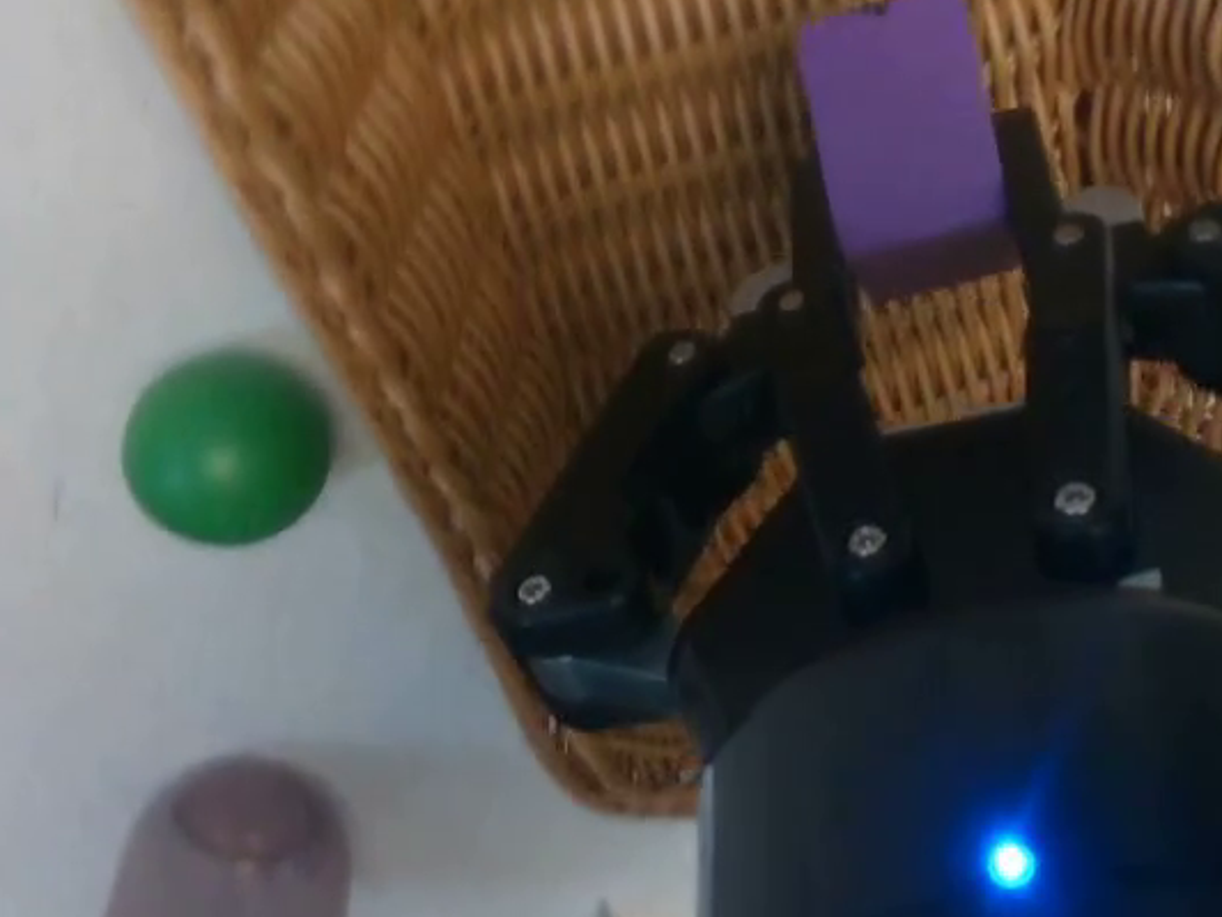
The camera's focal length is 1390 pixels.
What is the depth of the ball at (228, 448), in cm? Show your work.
Real size ≈ 4.5 cm
Endpoints: (210, 542), (248, 351)
Apparent size = √((248 - 210)² + (542 - 351)²) = 195 px
Distance from the camera = focal length · real size / apparent size = 1390 · 4.5 / 195 = 32.1 cm
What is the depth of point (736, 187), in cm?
30.5
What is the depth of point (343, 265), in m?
0.250
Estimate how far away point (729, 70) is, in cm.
29.2
